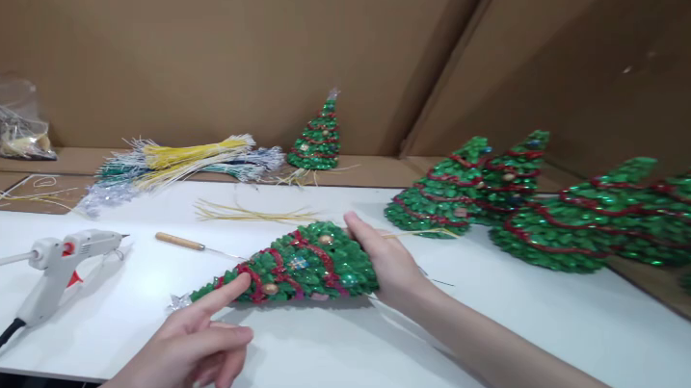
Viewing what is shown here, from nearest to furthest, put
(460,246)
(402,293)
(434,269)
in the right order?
(402,293) → (434,269) → (460,246)

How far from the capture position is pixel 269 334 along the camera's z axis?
286mm

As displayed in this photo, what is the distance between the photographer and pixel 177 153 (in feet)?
1.702

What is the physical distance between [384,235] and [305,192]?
0.808 feet

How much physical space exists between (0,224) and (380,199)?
0.611 m

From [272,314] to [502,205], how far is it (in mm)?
393

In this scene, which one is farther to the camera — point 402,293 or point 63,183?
point 63,183

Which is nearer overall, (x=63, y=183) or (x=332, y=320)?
(x=332, y=320)

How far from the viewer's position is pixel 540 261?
1.651 ft

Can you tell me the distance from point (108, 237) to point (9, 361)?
6.40 inches

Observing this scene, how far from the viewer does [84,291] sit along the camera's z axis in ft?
0.808

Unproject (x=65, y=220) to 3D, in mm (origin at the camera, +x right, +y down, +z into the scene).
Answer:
(-383, 57, 325)

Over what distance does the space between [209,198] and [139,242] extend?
0.532ft

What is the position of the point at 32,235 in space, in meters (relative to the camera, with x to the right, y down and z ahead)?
(-0.400, 0.081, 0.281)

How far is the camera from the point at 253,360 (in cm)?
25.9

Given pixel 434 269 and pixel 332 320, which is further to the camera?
pixel 434 269

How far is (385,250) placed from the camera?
0.310m

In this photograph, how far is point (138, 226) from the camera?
1.177 ft

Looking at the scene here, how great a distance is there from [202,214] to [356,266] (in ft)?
0.790

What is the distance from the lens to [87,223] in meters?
0.337

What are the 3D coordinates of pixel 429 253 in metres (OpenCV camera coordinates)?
(0.093, 0.100, 0.479)

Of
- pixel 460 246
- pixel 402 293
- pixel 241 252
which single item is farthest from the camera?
pixel 460 246

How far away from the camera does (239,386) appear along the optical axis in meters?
0.237
